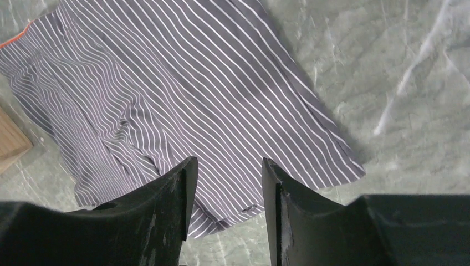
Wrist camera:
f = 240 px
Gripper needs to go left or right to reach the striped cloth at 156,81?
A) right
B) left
B
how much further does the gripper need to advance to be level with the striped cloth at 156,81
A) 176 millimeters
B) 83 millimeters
B
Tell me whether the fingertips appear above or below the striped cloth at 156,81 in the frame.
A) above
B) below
B
